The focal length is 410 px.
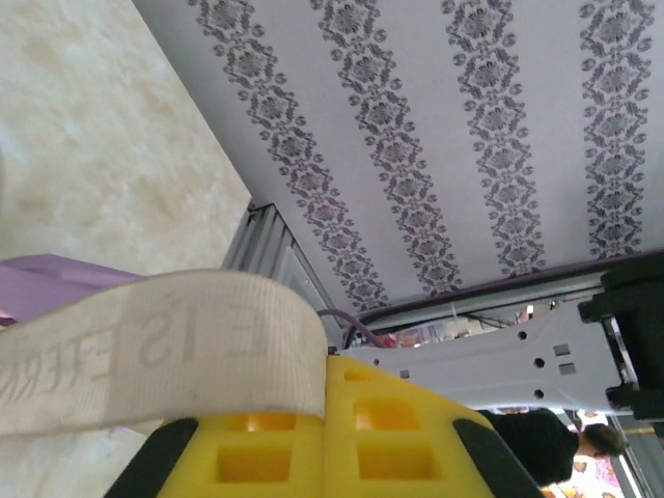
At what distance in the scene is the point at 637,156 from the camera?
0.53 m

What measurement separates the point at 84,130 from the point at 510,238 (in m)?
0.57

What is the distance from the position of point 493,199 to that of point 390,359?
0.37 meters

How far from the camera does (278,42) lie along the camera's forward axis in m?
0.48

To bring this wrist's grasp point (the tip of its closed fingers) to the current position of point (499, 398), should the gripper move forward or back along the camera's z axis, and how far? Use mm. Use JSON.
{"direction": "forward", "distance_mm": 148}

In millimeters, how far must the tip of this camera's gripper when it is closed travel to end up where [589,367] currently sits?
189

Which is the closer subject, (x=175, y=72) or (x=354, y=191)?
(x=175, y=72)

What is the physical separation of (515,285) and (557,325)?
47.6 cm

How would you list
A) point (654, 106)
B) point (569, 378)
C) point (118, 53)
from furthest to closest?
point (654, 106), point (118, 53), point (569, 378)

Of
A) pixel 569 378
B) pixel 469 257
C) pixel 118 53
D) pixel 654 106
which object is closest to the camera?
pixel 569 378

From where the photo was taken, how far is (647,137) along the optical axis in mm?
512

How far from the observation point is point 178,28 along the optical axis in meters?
0.48

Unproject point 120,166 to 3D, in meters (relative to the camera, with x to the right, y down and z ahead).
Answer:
(-0.185, -0.078, 0.367)

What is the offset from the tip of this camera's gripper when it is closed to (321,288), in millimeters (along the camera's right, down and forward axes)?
(-8, 29, 622)

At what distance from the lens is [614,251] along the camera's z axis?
0.62 meters

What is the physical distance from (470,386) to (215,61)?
45.9cm

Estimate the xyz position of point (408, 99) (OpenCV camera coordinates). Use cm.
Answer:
(10.3, -19.1, 50.7)

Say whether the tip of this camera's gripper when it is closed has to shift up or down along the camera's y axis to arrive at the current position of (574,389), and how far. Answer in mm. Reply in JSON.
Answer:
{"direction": "down", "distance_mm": 40}

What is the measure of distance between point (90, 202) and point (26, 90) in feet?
0.30

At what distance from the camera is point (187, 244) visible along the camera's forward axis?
0.43m

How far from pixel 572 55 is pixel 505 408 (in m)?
0.41

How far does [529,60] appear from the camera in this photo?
46.8 centimetres

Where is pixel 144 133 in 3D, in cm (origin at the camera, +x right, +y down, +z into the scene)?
(-18.2, -12.1, 41.0)

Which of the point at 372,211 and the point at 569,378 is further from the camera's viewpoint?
the point at 372,211

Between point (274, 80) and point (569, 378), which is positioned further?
point (274, 80)

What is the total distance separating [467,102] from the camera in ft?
1.65

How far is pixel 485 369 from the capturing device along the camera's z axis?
9.86 inches
